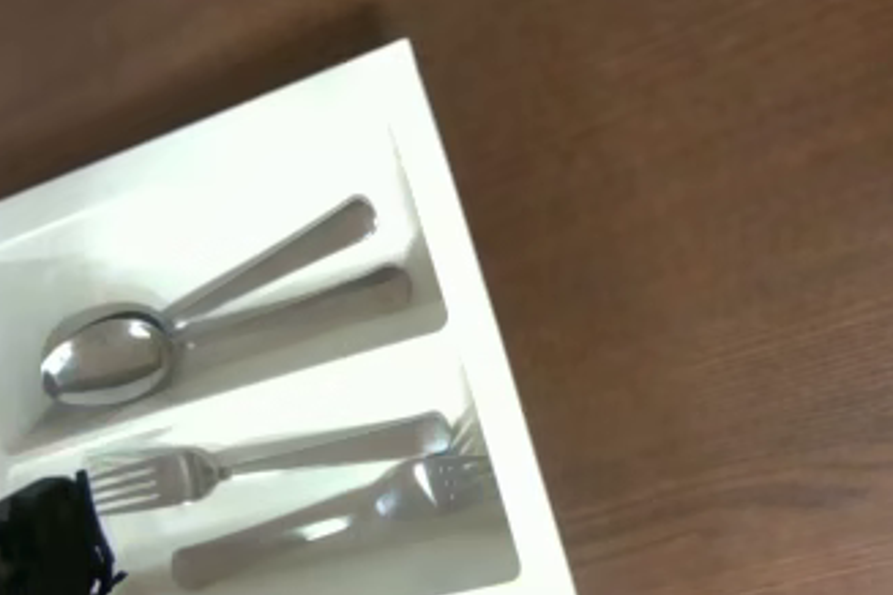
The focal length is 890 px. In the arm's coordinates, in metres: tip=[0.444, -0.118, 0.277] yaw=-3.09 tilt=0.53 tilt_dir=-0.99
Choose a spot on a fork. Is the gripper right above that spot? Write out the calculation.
Fork: pixel (167, 479)
Going straight down, the gripper lands at: (710, 299)
Error right in the picture ≈ -0.261 m
Error up in the picture ≈ -0.095 m
Picture right, in the arm's axes = (cos(yaw), sin(yaw)) = (cos(-3.09), sin(-3.09)) = (-0.999, -0.052)
Picture up, in the arm's axes = (-sin(yaw), cos(yaw)) = (0.052, -0.999)
Move = error right × picture right + error up × picture up = -0.261 × (-0.999, -0.052) + (-0.095) × (0.052, -0.999) = (0.256, 0.108) m
New position = tip + move = (0.444, -0.118) + (0.256, 0.108) = (0.700, -0.010) m
Length of the move = √(0.256² + 0.108²) = 0.278 m
Lined up (within 0.02 m)? 0.278 ≥ 0.02, so no
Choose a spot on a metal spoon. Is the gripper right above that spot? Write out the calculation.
Metal spoon: pixel (113, 350)
Going straight down, the gripper lands at: (710, 299)
Error right in the picture ≈ -0.284 m
Error up in the picture ≈ -0.031 m
Picture right, in the arm's axes = (cos(yaw), sin(yaw)) = (cos(-3.09), sin(-3.09)) = (-0.999, -0.052)
Picture up, in the arm's axes = (-sin(yaw), cos(yaw)) = (0.052, -0.999)
Move = error right × picture right + error up × picture up = -0.284 × (-0.999, -0.052) + (-0.031) × (0.052, -0.999) = (0.282, 0.046) m
New position = tip + move = (0.444, -0.118) + (0.282, 0.046) = (0.726, -0.072) m
Length of the move = √(0.282² + 0.046²) = 0.286 m
Lined up (within 0.02 m)? 0.286 ≥ 0.02, so no
